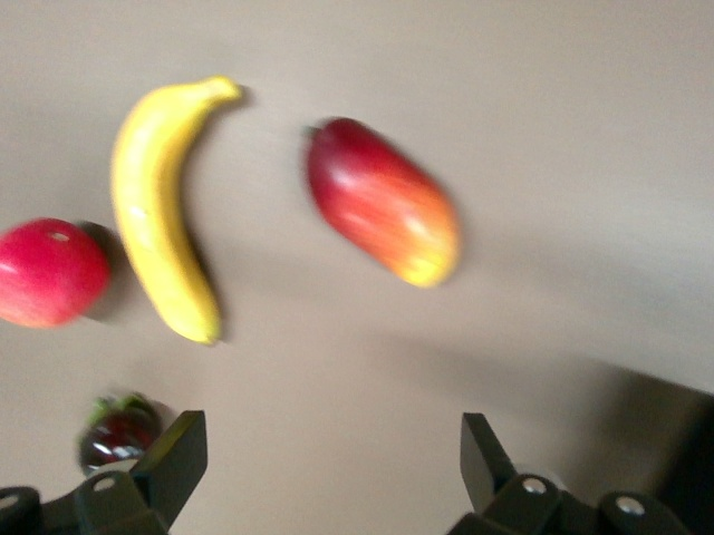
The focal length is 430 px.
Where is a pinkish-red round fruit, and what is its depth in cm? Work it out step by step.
Location: (47, 272)
Edge pixels: (55, 220), (55, 326)
Size in pixels = 326 - 220 = 106 px
Actual size ≈ 7.6 cm
Depth = focal length · actual size / size in pixels = 430 · 7.6 / 106 = 30.8 cm
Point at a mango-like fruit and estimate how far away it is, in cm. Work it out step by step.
Location: (385, 201)
Edge pixels: (352, 242), (414, 163)
Size in pixels = √((414 - 352)² + (242 - 163)²) = 100 px
Actual size ≈ 6.1 cm
Depth = focal length · actual size / size in pixels = 430 · 6.1 / 100 = 26.2 cm
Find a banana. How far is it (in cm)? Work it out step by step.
Location: (156, 227)
Edge pixels: (160, 316), (181, 84)
Size in pixels = √((181 - 160)² + (316 - 84)²) = 233 px
Actual size ≈ 16.3 cm
Depth = focal length · actual size / size in pixels = 430 · 16.3 / 233 = 30.1 cm
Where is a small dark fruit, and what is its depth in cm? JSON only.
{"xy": [117, 431], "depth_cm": 32.6}
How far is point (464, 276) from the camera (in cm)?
30.6
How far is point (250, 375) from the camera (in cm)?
34.6
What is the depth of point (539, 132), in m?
0.282
